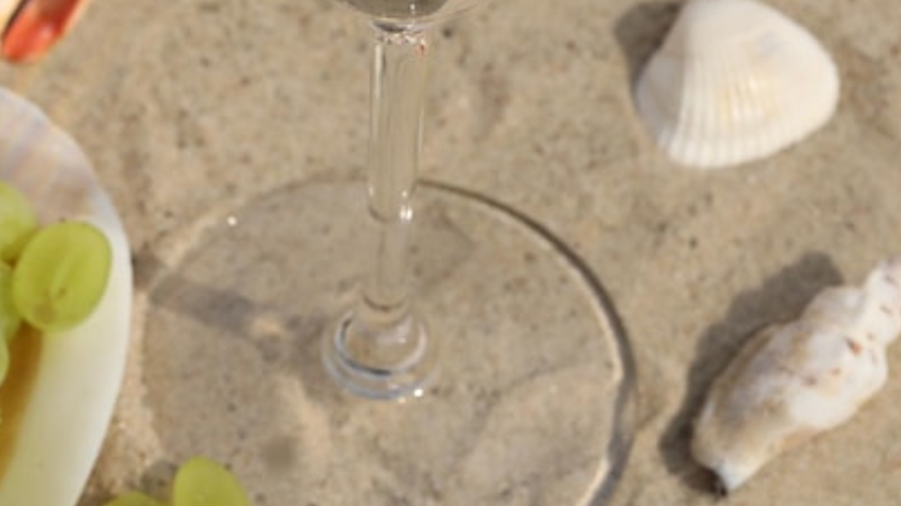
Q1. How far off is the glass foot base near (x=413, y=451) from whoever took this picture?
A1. 49.2 cm

